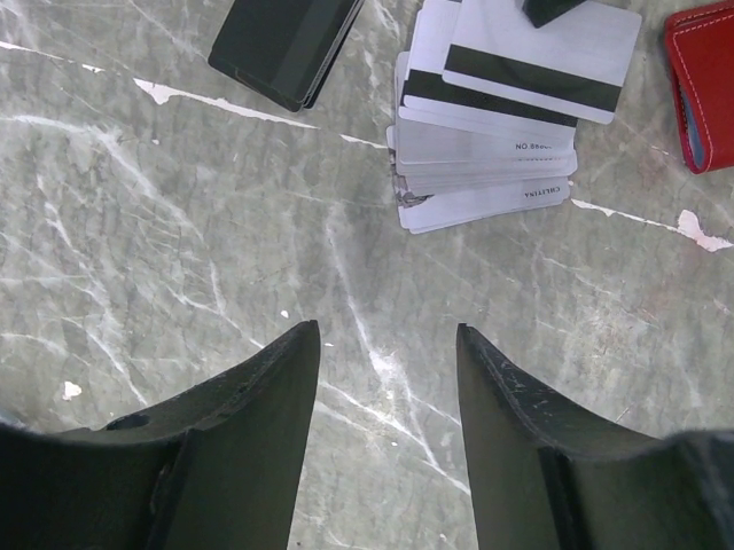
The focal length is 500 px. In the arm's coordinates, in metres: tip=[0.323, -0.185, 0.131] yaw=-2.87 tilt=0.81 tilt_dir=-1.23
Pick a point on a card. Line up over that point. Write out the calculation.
Card: pixel (504, 63)
Going straight down, the gripper lands at: (412, 293)
Error right in the picture: about 0.046 m
Error up in the picture: about 0.115 m
Picture right, in the arm's axes = (cos(yaw), sin(yaw)) = (cos(-2.87), sin(-2.87)) = (-0.963, -0.268)
Picture up, in the arm's axes = (-sin(yaw), cos(yaw)) = (0.268, -0.963)
Move = error right * picture right + error up * picture up = 0.046 * (-0.963, -0.268) + 0.115 * (0.268, -0.963) = (-0.013, -0.123) m
New position = tip + move = (0.323, -0.185) + (-0.013, -0.123) = (0.310, -0.308) m
Length of the move = sqrt((-0.013)^2 + (-0.123)^2) = 0.124 m
Lined up already (within 0.02 m)? 0.124 >= 0.02, so no
